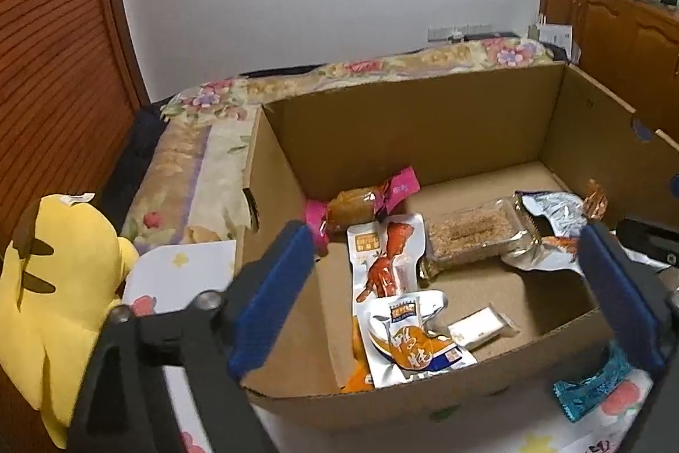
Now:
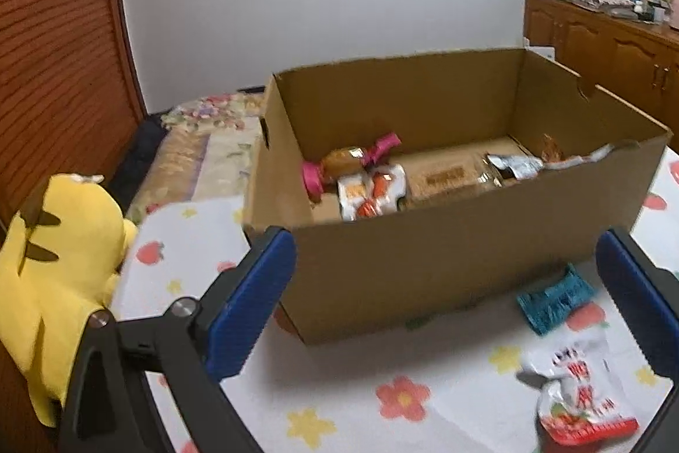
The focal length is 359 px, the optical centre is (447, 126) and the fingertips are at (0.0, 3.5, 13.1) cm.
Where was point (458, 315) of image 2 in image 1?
[488, 402]
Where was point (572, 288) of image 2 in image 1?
[611, 373]
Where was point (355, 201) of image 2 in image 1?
[367, 256]
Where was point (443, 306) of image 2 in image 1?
[472, 399]
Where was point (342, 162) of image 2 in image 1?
[351, 209]
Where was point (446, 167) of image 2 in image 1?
[473, 216]
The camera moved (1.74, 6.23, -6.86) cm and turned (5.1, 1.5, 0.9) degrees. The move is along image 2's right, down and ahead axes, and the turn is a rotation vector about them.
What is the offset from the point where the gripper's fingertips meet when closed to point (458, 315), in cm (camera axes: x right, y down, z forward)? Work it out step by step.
Same point in image 1: (488, 402)
Lens distortion: too large to triangulate
Depth by eye ≈ 24.2 cm
Right of the camera ≈ 0.9 cm
Down from the camera ≈ 14.1 cm
From the fingertips = (right, down, depth) - fingertips = (0.9, 14.1, 24.2) - (0.0, 3.5, 13.1) = (0.9, 10.6, 11.1) cm
Would closing now pinch that exact spot? no
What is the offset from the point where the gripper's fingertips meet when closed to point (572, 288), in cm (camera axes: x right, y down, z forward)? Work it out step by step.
Same point in image 1: (611, 373)
Lens distortion: too large to triangulate
Depth by eye ≈ 24.4 cm
Right of the camera ≈ 9.6 cm
Down from the camera ≈ 12.5 cm
From the fingertips = (right, down, depth) - fingertips = (9.6, 12.5, 24.4) - (0.0, 3.5, 13.1) = (9.6, 9.0, 11.3) cm
Would closing now pinch that exact spot? no
